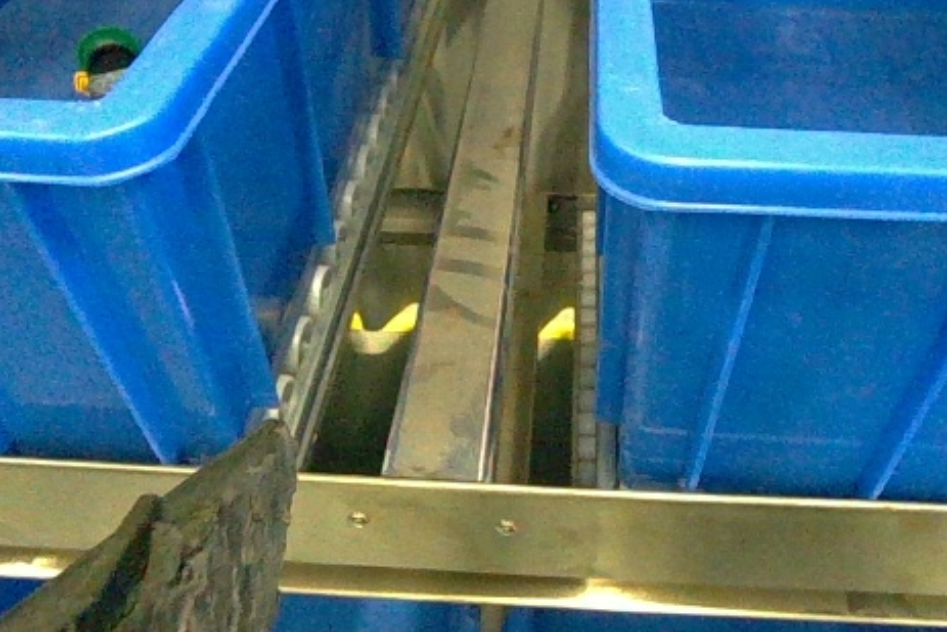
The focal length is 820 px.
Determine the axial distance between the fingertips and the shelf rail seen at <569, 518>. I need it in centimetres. approximately 13.2 cm
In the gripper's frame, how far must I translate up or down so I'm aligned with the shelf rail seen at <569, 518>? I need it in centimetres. 15.4 cm down
